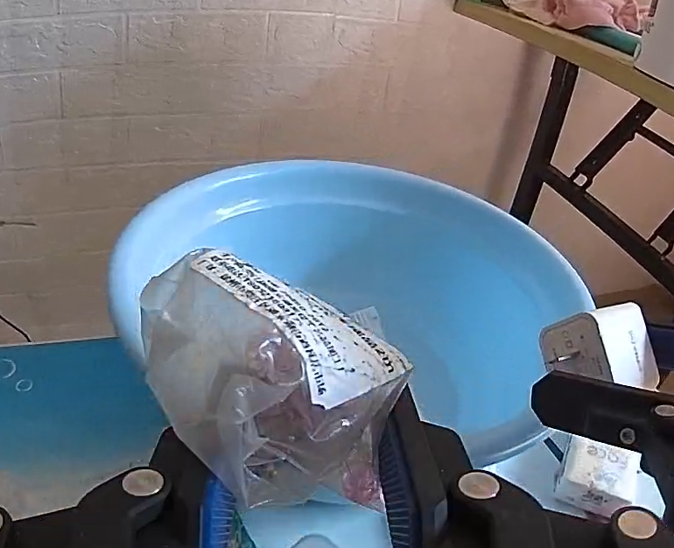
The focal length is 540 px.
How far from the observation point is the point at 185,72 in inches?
27.08

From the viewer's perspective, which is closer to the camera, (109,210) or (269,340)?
(269,340)

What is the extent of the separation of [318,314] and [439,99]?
32.02 inches

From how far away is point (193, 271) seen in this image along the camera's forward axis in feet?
0.341

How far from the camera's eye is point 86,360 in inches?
12.25

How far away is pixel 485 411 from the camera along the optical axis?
0.972 feet

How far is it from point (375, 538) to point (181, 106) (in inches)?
25.43

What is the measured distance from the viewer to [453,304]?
361 mm

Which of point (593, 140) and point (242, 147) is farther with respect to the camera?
point (593, 140)

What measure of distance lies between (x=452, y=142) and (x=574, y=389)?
802 millimetres

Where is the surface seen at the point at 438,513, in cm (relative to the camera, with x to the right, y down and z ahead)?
(1.6, 3.7, 7.7)

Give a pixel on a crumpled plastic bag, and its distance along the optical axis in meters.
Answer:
[269, 375], 0.089 meters

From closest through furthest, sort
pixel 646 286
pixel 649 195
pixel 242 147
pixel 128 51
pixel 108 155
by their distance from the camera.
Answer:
pixel 128 51, pixel 108 155, pixel 242 147, pixel 649 195, pixel 646 286

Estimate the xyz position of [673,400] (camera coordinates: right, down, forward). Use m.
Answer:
(0.097, 0.038, 0.130)

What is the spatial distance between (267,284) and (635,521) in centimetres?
8.0

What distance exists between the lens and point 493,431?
19.0 cm

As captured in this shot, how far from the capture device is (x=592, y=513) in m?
0.263

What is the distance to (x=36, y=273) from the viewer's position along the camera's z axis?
78.9 cm
